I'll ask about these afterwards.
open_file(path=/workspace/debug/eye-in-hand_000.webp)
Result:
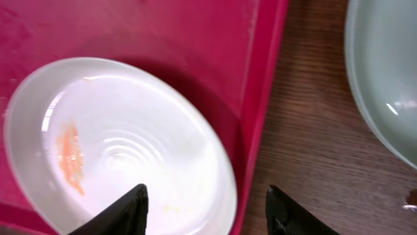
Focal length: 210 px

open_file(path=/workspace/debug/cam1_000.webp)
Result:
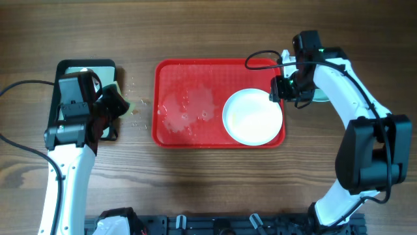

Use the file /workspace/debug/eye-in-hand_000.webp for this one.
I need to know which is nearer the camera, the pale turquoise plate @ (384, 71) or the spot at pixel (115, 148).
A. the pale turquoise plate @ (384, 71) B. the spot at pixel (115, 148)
A

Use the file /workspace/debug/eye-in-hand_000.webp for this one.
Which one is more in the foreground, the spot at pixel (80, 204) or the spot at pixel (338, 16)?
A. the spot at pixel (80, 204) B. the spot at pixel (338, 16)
B

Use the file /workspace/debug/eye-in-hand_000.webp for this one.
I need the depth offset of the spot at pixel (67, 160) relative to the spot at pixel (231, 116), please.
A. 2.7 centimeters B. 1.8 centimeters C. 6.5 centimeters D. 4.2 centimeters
D

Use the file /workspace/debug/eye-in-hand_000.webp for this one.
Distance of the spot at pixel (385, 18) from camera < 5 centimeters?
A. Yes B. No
B

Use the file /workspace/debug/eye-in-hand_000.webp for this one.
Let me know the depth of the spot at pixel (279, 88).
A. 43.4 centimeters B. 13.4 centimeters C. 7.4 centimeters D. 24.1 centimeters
B

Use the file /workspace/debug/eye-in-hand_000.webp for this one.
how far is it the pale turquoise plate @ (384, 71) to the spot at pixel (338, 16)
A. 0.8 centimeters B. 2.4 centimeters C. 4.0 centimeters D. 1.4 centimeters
C

